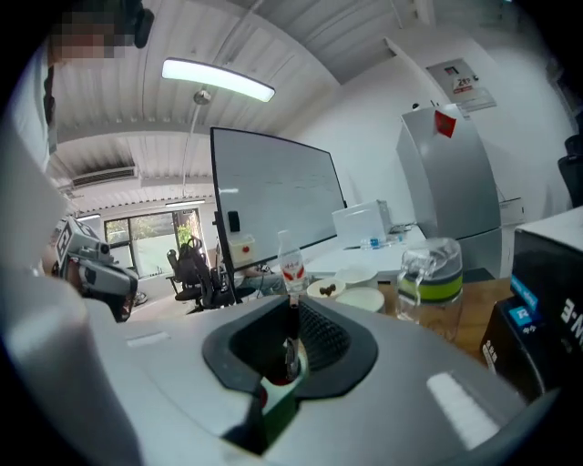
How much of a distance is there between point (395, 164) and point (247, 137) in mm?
1394

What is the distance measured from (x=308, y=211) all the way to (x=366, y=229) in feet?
1.517

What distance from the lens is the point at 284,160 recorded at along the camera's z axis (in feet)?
3.271

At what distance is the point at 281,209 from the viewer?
2.982 ft

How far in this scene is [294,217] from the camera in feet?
3.155

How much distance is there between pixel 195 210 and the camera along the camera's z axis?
14.364 feet

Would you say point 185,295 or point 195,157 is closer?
point 185,295

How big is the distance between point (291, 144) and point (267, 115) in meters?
1.603

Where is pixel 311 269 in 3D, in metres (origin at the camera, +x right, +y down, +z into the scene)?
(0.087, 0.195, 0.652)

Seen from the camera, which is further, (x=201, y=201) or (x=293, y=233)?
(x=201, y=201)

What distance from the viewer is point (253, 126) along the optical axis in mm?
2176

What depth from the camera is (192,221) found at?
13.877 ft

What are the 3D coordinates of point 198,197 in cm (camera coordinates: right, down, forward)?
(-346.1, -119.5, 427.9)

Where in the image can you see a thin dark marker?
[293,320]

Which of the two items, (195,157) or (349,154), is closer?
(349,154)

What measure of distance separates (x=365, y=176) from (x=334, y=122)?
886 mm

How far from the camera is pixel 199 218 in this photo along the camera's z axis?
167.88 inches

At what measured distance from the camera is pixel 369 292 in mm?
200
